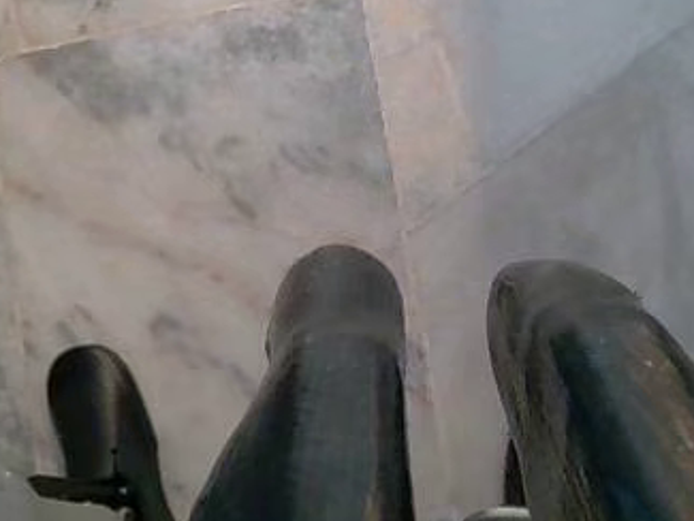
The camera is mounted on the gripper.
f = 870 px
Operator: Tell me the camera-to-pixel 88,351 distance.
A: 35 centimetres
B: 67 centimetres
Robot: B
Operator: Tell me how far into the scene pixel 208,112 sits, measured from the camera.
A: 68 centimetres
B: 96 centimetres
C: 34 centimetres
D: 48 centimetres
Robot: A
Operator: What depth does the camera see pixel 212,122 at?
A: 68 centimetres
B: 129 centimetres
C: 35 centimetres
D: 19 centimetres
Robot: A
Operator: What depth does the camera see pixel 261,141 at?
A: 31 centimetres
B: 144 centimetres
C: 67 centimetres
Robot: C
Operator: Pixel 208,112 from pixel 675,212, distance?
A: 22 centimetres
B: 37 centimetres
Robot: B
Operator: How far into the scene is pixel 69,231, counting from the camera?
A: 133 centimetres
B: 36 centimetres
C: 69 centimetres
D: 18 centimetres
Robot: C
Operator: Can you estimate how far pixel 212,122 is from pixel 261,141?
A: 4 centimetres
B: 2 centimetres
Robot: A
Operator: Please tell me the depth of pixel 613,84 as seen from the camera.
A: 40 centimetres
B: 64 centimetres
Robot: B
